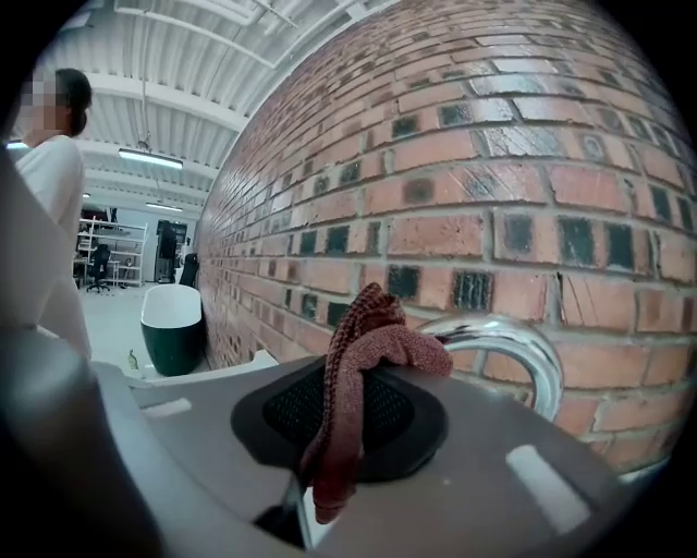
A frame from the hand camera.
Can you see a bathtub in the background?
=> Yes, near the wall.
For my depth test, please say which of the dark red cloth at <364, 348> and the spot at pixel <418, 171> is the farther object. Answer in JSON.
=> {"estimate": "spot at pixel <418, 171>"}
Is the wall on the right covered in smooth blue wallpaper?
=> No, the wall on the right is made of reddish brick with some dark patches.
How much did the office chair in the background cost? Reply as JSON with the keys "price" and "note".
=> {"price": null, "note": "I can't tell what the chair cost from a photo."}
